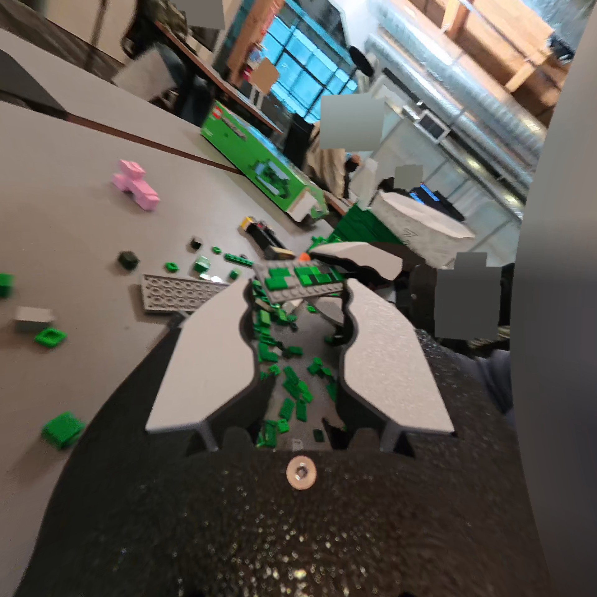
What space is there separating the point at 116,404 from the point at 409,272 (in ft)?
0.791

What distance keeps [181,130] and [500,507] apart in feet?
2.086

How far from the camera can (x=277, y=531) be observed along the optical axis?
42 millimetres

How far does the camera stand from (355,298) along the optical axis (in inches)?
4.29

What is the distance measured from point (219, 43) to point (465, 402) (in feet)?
19.181

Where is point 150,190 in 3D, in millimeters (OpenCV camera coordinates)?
(-142, -104, 241)

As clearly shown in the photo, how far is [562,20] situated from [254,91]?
2401 mm

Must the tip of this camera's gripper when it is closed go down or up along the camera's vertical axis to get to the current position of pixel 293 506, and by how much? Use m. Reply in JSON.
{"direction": "down", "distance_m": 0.047}

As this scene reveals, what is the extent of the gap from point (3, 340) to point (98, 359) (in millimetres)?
35

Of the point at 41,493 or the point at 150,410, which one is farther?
the point at 41,493

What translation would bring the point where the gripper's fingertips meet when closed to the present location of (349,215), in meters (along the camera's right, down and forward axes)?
(0.118, -0.184, 0.434)

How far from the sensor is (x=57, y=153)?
0.702ft

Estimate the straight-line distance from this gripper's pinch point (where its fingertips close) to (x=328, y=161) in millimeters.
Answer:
2248

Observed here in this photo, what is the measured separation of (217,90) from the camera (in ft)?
6.830

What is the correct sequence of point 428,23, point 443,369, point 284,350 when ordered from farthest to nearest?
point 428,23, point 284,350, point 443,369

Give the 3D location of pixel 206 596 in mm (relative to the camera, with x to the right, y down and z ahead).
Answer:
(-13, 44, 37)

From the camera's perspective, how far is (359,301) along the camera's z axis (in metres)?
0.108

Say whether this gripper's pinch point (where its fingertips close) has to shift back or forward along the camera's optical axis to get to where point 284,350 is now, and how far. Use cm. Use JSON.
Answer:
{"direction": "forward", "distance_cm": 8.4}

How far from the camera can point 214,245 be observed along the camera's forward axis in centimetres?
28.2

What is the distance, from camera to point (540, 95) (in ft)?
11.572

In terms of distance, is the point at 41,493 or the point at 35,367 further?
the point at 35,367

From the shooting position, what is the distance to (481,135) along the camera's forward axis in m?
4.252

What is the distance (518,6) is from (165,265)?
16.338ft

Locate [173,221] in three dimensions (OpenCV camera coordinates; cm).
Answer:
(-13.0, -8.0, 25.9)

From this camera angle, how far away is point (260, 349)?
0.210m

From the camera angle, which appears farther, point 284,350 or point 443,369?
point 284,350

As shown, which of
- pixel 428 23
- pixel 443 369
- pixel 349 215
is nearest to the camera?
pixel 443 369
